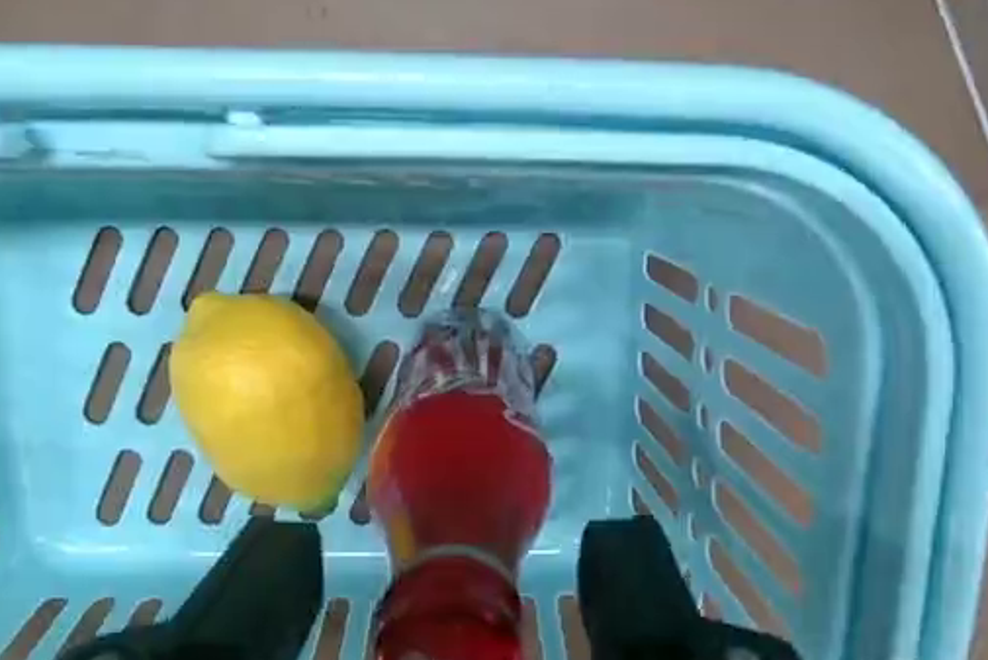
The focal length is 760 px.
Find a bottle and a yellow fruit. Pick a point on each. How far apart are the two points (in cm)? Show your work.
Bottle: at (460, 461), depth ≈ 19.1 cm
Yellow fruit: at (269, 398), depth ≈ 25.8 cm
Difference in the image plane ≈ 7.0 cm
Depth difference = 25.8 - 19.1 = 6.7 cm
Distance = √(difference in the image plane² + depth difference²) = √(7.0² + 6.7²) = 9.7 cm
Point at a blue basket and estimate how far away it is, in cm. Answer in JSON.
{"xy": [756, 286], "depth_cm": 19.8}
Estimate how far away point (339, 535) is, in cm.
33.2
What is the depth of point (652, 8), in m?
0.291
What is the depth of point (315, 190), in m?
0.299
